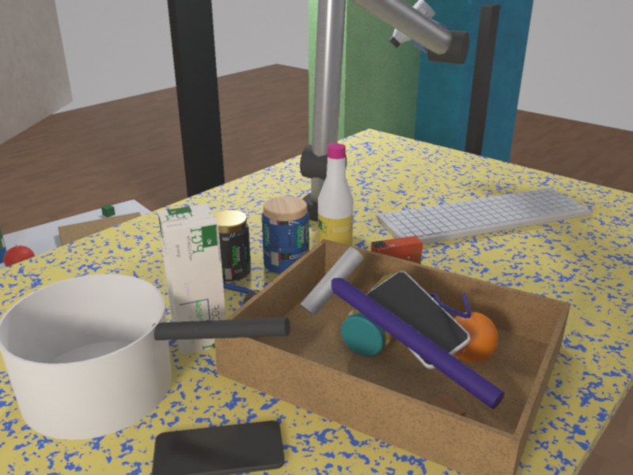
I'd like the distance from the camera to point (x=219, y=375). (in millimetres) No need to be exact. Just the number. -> 849
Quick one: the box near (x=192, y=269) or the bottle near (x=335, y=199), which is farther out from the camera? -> bottle
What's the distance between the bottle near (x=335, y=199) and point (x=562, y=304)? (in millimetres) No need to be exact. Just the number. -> 380
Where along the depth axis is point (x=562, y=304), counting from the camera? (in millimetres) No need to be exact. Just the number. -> 871
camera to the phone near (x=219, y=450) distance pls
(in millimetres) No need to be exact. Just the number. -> 719
